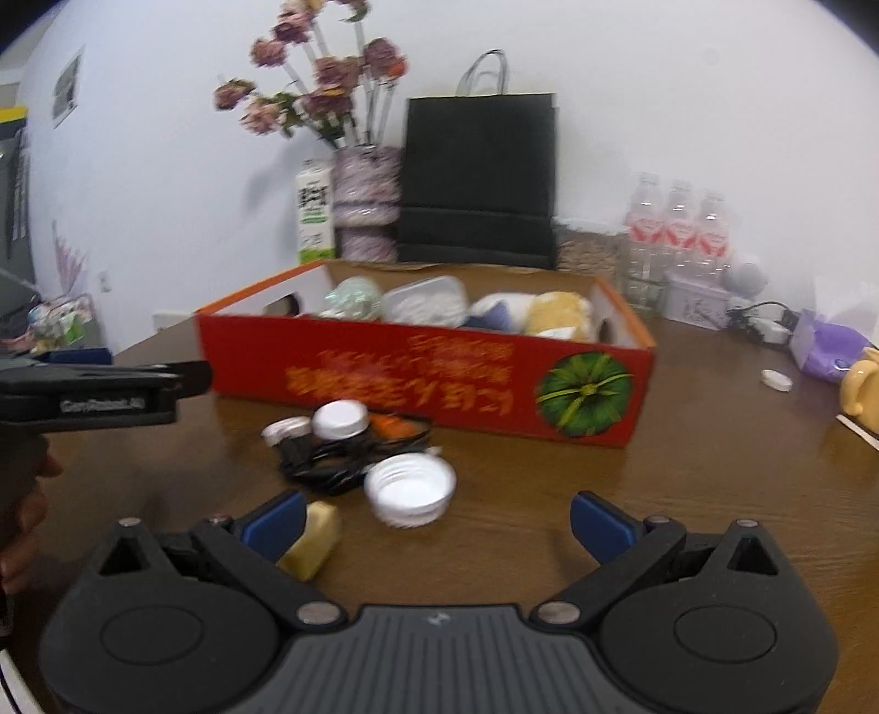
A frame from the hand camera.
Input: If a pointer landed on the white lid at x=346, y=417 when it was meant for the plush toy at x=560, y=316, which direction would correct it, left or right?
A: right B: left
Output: A
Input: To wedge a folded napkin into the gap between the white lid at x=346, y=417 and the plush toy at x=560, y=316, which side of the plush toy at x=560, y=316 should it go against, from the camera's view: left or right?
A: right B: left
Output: B
